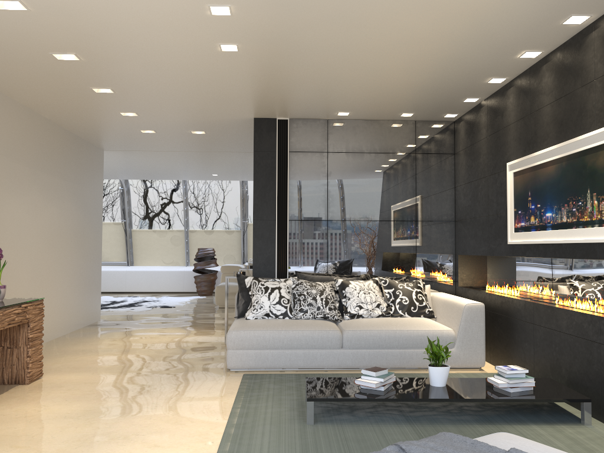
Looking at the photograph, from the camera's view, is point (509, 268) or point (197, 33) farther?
point (509, 268)

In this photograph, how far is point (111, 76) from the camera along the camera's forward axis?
5100 millimetres

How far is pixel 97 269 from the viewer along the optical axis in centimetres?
869

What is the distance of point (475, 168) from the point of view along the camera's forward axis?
6.09 metres

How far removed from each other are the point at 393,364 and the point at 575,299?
1.82 m

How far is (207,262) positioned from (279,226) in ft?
23.4

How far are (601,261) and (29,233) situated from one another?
6.10m

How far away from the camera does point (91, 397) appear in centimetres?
431

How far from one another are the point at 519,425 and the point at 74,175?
21.9ft

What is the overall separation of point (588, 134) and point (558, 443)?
85.1 inches

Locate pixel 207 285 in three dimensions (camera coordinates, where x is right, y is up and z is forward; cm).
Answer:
(-243, -152, 1343)

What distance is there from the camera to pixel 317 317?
5705mm

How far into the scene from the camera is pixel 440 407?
404cm

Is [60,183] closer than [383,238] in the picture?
No

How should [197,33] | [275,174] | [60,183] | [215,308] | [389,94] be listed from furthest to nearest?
[215,308]
[60,183]
[275,174]
[389,94]
[197,33]

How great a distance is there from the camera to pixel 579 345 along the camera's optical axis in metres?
3.98

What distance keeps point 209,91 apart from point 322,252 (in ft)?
7.96

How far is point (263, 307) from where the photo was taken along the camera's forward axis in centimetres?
573

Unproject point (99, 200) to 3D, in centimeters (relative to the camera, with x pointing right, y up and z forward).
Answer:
(-340, 44, 878)

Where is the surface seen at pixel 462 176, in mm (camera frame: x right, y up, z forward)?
(1996, 629, 6520)

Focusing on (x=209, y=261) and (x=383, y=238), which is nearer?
(x=383, y=238)

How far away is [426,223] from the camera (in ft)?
22.1

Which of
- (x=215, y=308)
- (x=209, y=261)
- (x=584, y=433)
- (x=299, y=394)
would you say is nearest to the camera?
(x=584, y=433)
